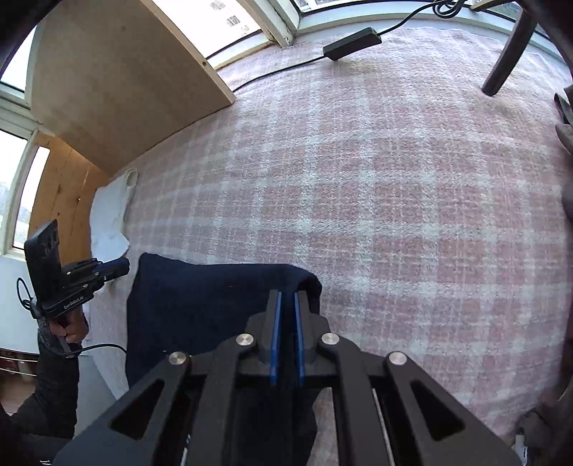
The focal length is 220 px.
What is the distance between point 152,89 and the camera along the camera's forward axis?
0.218 meters

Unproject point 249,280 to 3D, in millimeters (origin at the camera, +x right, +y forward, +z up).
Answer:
(-27, 155, -29)

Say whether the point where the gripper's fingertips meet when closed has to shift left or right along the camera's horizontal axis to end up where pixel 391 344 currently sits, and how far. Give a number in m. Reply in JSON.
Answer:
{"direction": "right", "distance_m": 0.068}

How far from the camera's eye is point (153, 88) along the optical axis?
216 mm

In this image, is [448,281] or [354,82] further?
[354,82]

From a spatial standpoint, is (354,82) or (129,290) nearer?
(354,82)

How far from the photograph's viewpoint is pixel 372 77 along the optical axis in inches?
6.45

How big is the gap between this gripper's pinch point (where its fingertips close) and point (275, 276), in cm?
2.6

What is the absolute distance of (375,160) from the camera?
15.2 cm

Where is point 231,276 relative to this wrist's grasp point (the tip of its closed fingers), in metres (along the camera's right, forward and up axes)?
(-0.043, 0.032, 0.009)

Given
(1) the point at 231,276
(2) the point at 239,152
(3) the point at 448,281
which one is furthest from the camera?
(2) the point at 239,152

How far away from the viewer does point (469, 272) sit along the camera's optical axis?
107 mm

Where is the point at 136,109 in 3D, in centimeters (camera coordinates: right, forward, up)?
(-25.1, 25.3, 21.7)

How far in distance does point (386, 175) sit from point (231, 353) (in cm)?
14.9

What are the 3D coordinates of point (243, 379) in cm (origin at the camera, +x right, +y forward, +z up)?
(-1.5, 6.5, -4.9)

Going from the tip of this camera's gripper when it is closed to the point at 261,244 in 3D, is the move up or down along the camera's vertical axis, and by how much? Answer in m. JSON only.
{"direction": "up", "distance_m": 0.033}

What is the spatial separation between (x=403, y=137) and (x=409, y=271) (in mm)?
103

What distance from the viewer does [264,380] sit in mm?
65

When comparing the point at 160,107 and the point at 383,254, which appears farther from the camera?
the point at 160,107

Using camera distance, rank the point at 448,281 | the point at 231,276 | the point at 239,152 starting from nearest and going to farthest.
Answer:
the point at 448,281
the point at 231,276
the point at 239,152

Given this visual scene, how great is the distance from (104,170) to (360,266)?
0.707m

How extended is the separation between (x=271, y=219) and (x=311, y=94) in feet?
0.458

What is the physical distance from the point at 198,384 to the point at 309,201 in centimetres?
14.5

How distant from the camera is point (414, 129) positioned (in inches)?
5.49

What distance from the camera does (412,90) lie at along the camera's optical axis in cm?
14.3

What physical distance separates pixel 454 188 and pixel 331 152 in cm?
10.3

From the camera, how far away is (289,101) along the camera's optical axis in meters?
0.205
